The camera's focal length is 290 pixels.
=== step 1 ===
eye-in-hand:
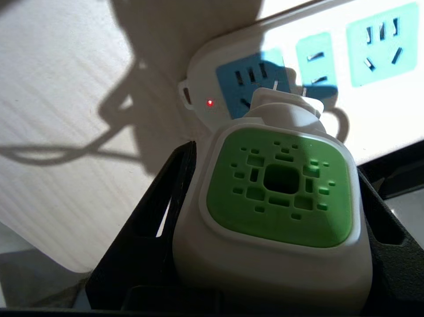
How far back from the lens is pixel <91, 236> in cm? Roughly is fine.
28 cm
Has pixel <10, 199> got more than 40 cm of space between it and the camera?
no
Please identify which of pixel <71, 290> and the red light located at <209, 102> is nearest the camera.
the red light located at <209, 102>
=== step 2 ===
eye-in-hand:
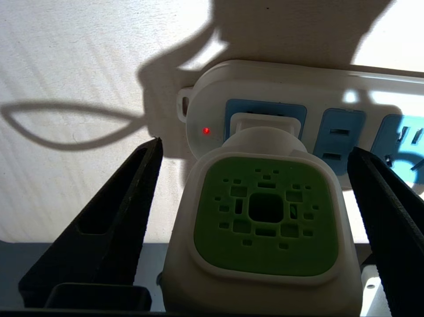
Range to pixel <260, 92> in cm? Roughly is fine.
14 cm
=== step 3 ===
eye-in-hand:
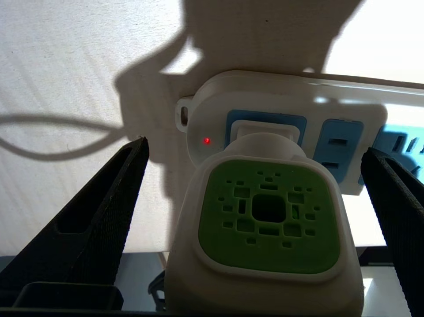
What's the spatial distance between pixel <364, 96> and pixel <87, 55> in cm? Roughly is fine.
14 cm
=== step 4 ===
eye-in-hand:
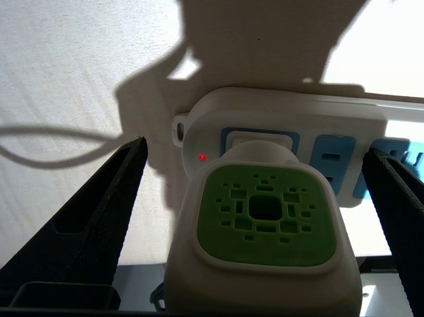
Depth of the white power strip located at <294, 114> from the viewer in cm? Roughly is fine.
13 cm
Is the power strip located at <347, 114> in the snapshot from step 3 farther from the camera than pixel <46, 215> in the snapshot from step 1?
no
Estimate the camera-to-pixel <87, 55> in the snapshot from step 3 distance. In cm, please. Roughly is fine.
16 cm
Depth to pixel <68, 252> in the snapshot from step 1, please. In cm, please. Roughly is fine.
29 cm
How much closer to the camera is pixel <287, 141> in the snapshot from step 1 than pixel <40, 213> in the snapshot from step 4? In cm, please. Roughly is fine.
14 cm
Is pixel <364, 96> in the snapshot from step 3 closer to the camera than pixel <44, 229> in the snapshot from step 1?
yes
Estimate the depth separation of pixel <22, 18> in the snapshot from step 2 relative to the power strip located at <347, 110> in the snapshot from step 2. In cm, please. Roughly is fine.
2 cm
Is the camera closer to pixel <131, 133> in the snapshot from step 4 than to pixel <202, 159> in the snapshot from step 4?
no
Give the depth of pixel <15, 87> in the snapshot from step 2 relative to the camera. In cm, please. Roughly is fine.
18 cm
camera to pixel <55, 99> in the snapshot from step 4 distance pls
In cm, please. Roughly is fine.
17 cm
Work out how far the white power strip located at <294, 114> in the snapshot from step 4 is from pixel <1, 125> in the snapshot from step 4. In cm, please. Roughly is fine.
17 cm
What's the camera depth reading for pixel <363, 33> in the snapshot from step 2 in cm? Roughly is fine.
14 cm
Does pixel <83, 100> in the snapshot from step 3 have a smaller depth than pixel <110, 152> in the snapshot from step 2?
yes
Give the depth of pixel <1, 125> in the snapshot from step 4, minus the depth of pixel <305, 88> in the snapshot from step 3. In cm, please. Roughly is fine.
5 cm
